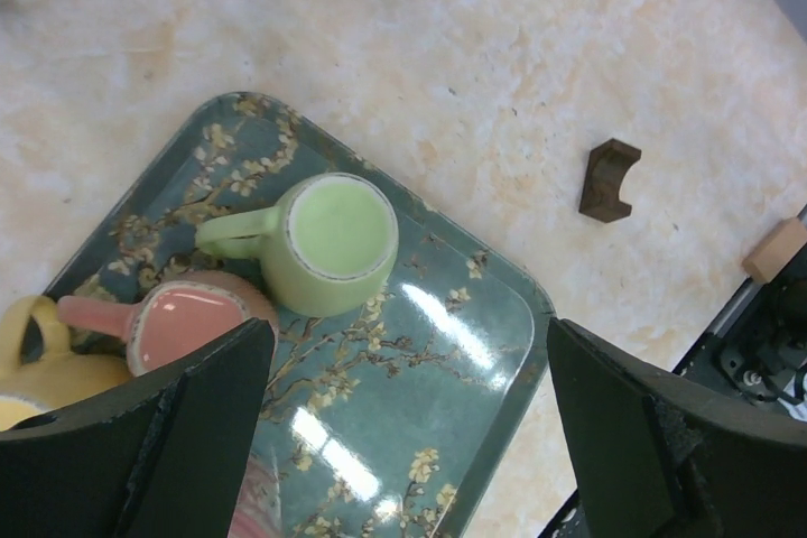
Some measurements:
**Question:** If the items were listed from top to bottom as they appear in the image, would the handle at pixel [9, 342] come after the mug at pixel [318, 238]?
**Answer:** yes

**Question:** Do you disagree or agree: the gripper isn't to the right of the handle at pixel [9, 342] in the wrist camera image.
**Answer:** disagree

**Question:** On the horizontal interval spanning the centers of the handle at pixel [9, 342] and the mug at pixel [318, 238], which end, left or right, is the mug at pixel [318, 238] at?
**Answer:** right

